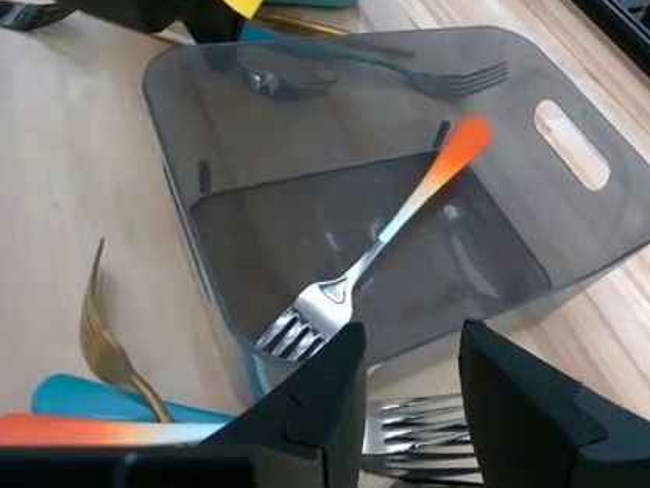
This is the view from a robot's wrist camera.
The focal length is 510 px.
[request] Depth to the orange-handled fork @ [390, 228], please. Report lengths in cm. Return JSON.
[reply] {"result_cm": 25.5}
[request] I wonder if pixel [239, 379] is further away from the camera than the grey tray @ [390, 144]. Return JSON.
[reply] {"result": false}
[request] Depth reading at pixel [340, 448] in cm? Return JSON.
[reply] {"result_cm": 6.4}
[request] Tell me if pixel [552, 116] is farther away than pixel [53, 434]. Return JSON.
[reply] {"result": true}
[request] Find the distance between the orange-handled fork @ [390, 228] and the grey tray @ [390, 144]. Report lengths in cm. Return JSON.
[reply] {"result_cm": 7.7}
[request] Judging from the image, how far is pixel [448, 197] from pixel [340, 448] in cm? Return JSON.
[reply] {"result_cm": 24.4}
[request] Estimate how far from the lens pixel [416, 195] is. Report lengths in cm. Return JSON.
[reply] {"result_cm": 27.0}
